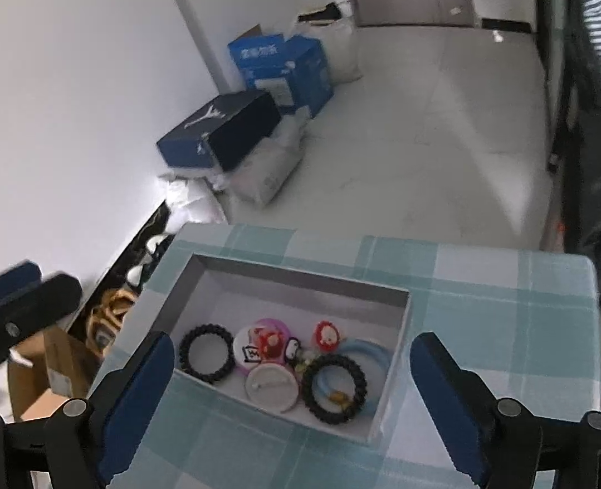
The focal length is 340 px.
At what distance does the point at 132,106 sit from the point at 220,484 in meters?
1.054

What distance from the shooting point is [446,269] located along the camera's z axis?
10.66 inches

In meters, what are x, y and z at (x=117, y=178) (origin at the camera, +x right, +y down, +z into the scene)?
(-0.565, -0.203, 0.944)

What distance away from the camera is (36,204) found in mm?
729

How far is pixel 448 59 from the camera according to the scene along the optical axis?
1422 millimetres

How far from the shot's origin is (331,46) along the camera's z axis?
128.4 cm

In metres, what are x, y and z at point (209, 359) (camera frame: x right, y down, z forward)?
(-0.077, 0.098, 0.274)

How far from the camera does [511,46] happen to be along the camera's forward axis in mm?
1396

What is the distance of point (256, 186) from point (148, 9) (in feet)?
2.360

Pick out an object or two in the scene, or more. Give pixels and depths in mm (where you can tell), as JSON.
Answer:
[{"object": "white round disc", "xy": [270, 387], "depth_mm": 237}, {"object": "black beaded bracelet", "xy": [206, 351]}, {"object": "small red charm", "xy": [326, 334], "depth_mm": 260}, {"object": "pale blue ring", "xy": [365, 351]}, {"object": "shallow grey box", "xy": [366, 424]}]

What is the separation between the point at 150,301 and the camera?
0.343 meters

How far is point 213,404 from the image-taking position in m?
0.254

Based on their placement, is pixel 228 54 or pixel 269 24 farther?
pixel 269 24

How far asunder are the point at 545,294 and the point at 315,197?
823 millimetres

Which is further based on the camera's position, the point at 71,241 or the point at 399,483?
the point at 71,241

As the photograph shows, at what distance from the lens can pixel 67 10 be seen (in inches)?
24.76

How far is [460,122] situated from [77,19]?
1287 mm

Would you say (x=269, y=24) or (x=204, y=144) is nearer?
(x=204, y=144)
